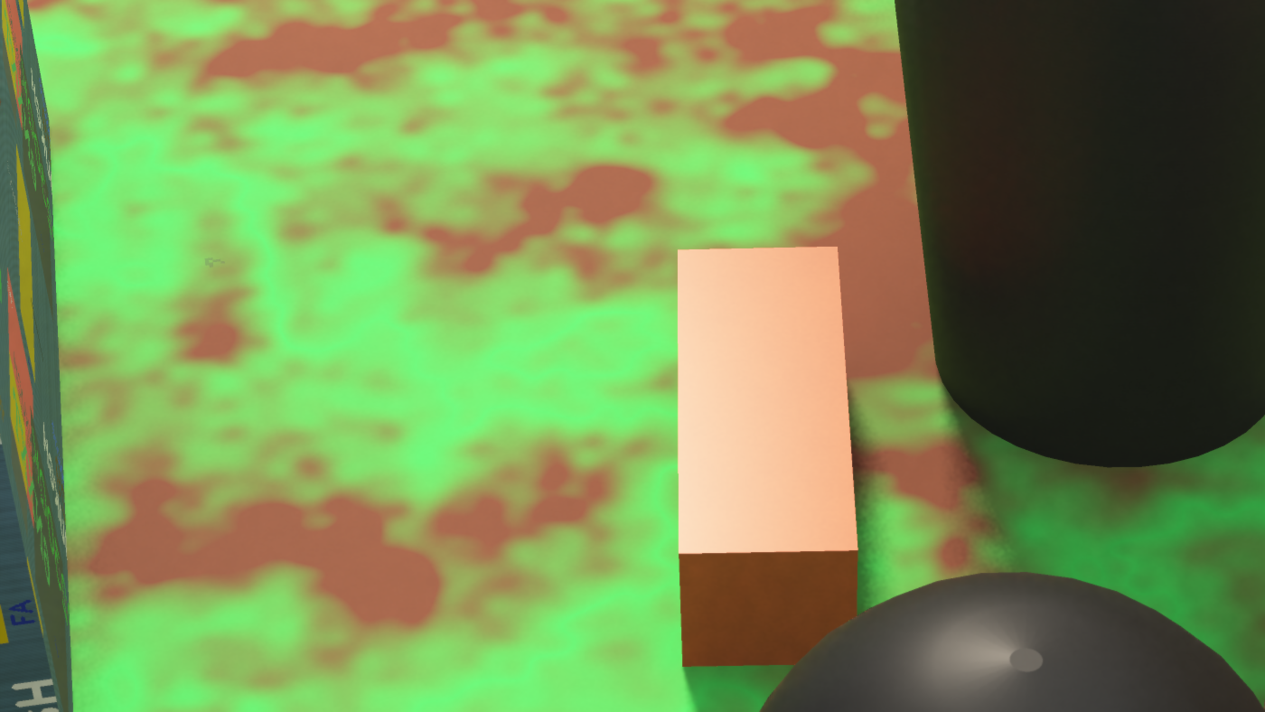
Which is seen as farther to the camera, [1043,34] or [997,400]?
[997,400]

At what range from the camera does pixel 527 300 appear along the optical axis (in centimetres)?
48.8

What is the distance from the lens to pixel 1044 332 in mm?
438

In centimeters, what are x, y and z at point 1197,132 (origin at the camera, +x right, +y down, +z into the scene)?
(7.3, -2.9, 40.7)

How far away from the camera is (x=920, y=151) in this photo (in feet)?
1.442

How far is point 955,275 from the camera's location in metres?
0.445

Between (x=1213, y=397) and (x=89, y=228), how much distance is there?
181 mm

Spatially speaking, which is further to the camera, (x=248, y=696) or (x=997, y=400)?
(x=997, y=400)

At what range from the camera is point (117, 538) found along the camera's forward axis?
44.9 centimetres

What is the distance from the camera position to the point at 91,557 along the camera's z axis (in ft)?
1.464

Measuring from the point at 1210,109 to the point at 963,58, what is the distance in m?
0.033

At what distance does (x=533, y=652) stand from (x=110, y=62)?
0.164 metres

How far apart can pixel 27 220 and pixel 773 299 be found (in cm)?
10.8

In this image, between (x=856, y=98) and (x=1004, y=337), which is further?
(x=856, y=98)

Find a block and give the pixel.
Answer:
(763, 455)

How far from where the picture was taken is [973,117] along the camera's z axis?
1.374ft

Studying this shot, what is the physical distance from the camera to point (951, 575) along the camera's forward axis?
0.438 meters

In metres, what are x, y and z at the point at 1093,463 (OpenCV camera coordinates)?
(0.066, 0.015, 0.454)
